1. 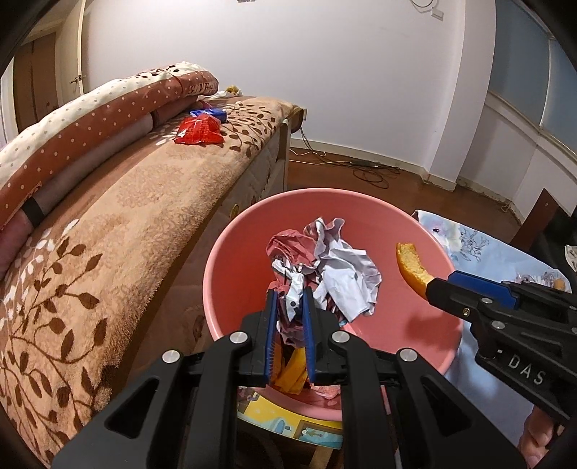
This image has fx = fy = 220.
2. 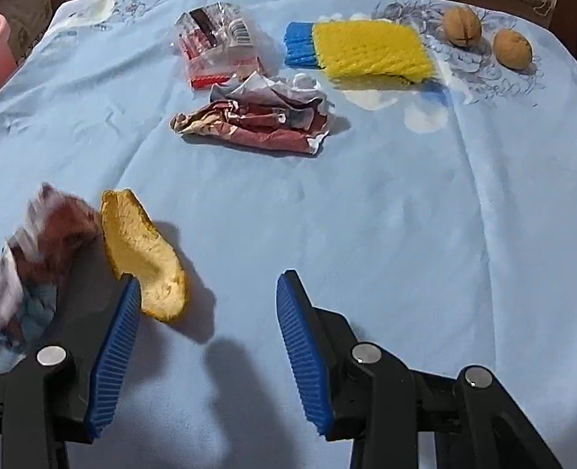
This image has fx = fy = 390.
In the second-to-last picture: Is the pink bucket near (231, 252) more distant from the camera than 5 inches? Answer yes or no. Yes
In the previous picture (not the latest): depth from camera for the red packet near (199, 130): 14.2 inches
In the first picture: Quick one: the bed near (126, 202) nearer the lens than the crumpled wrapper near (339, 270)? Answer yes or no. No
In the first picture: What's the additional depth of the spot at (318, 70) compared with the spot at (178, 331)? 36.6 inches
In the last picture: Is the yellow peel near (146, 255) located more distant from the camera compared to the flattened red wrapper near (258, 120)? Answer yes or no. No
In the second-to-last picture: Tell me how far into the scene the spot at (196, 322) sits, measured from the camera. 11.8 inches
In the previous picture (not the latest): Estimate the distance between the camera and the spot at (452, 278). 4.9 inches
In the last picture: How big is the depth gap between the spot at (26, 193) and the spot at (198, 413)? 2.2 inches
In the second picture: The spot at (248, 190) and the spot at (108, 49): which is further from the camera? The spot at (108, 49)
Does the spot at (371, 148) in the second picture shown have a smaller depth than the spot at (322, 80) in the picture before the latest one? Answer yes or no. Yes
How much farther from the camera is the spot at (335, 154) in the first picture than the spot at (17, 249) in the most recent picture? 56.9 inches
